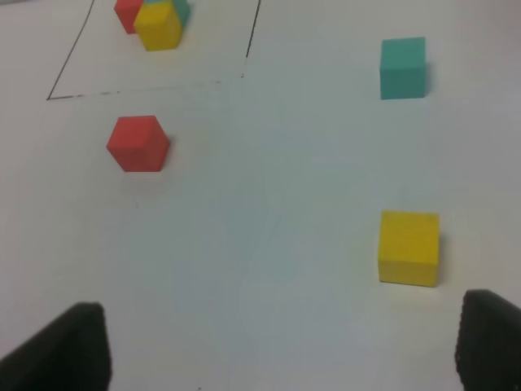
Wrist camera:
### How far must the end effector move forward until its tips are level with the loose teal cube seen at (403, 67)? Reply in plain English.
About 14.0 in.

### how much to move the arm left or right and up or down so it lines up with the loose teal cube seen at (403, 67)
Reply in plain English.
Correction is 5.3 in to the right and 0.3 in up.

